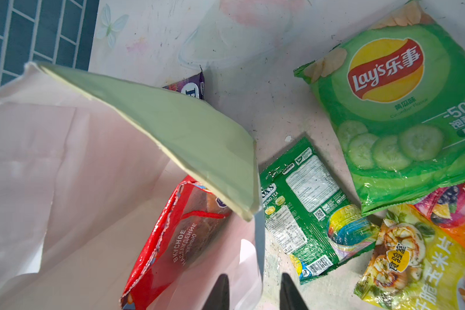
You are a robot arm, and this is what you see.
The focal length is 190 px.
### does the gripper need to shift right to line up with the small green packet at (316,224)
Yes

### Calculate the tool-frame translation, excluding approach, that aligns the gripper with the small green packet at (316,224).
It's 94 mm right and 100 mm down in the gripper's frame.

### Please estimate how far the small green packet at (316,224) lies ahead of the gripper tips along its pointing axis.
About 153 mm, forward only.

